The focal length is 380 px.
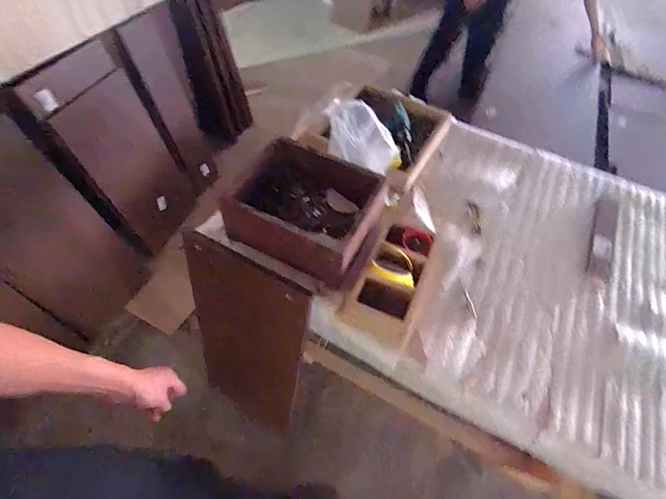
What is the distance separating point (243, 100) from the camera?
6.387 ft

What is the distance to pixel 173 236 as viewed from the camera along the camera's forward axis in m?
1.783

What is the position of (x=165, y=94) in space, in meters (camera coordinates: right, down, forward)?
(-0.730, -0.675, 1.645)

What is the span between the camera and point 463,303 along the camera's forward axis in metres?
0.921

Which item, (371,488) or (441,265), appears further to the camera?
(371,488)

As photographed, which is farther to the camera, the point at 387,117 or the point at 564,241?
the point at 387,117

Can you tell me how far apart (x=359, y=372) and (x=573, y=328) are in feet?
2.633

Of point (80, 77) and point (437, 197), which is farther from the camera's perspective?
point (80, 77)

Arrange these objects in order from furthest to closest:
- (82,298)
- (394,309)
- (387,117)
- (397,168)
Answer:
(82,298) → (387,117) → (397,168) → (394,309)

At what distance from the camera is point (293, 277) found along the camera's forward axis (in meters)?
0.911

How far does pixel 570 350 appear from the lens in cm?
86.6

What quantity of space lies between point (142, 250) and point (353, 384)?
1.067 metres

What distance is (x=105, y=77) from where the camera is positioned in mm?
1239

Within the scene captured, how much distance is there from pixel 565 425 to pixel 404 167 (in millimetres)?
705

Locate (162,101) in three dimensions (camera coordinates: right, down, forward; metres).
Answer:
(-0.738, -0.640, 1.631)

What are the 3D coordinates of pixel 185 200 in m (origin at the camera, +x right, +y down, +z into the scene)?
(-0.706, -0.234, 1.812)

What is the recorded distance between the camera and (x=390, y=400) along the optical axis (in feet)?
4.859

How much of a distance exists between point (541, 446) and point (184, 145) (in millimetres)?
1774

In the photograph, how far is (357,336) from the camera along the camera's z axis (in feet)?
2.851

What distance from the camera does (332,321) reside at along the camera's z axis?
2.928 ft

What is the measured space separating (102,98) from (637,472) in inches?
68.58

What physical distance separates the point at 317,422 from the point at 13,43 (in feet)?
5.147

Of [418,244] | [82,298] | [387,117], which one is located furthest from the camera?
[82,298]
